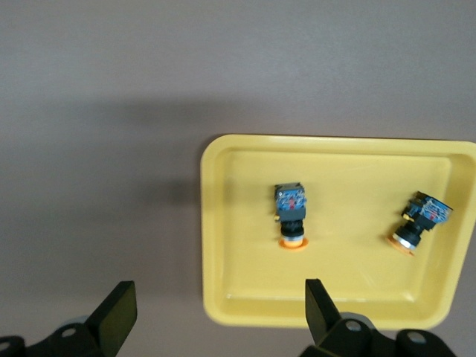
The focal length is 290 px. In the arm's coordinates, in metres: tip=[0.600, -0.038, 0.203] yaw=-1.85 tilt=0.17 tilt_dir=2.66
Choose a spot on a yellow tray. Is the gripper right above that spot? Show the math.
Yellow tray: pixel (359, 182)
Going straight down, the gripper lands at: (235, 181)
Offset right in the image: about 0.158 m
Offset up in the image: about -0.002 m
Image right, in the arm's axes = (cos(yaw), sin(yaw)) = (cos(-1.85), sin(-1.85)) = (-0.276, -0.961)
Image up, in the arm's axes = (-sin(yaw), cos(yaw)) = (0.961, -0.276)
Move = offset right * image right + offset up * image up = 0.158 * (-0.276, -0.961) + (-0.002) * (0.961, -0.276) = (-0.046, -0.151) m
Target = tip + move = (0.600, -0.038) + (-0.046, -0.151) = (0.554, -0.189) m
Distance to move = sqrt((-0.046)^2 + (-0.151)^2) = 0.158 m
Lined up (within 0.02 m)? 0.158 >= 0.02, so no
